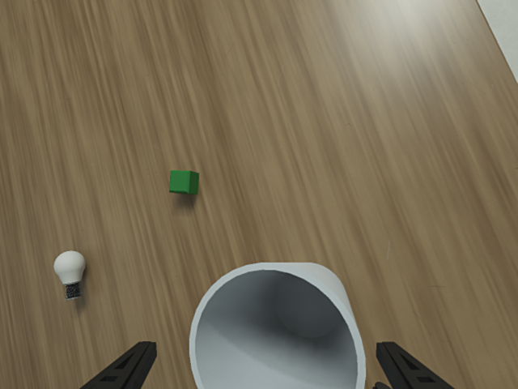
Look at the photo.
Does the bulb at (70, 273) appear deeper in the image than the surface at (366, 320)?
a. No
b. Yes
b. Yes
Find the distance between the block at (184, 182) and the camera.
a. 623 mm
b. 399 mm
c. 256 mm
c. 256 mm
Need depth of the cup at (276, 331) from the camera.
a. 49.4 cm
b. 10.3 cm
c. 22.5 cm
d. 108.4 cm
c. 22.5 cm
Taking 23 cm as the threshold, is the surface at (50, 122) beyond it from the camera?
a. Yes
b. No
a. Yes
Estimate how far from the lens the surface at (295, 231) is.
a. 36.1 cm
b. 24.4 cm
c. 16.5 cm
b. 24.4 cm
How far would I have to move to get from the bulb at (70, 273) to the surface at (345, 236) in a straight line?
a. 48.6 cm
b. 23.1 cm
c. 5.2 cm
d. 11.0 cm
b. 23.1 cm
